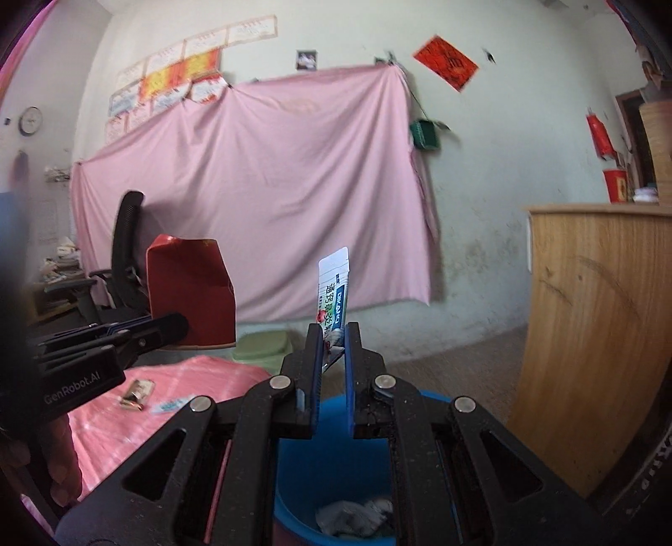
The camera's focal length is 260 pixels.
Let me check the distance from the spot at <376, 86> to the spot at <318, 47>. Measure in cm. Roughly is fine. Approx. 40 cm
Let me check the distance from the spot at <458, 368> to the spot at <273, 304>. Measure in cm. Roughly is fine. Approx. 90 cm
Let me check the distance from the spot at <129, 249> to the spot at <463, 124>. Measure in cm. Roughly is fine. Approx. 166 cm
Find the distance between the spot at <463, 124> and the camera. Measure in cm. Roughly is fine. Approx. 103 cm
How much distance separates the camera from the spot at <318, 47> (cm)? Roughly is fine. Approx. 95 cm
If I'm looking through this camera, how far away is the spot at <273, 304> (cm)? Roughly is fine. Approx. 108 cm
The spot at <458, 368> is how far from the camera (cm)? Roughly is fine. Approx. 103 cm
Quick one: depth of the spot at <376, 86> (cm)? Roughly is fine. Approx. 95 cm
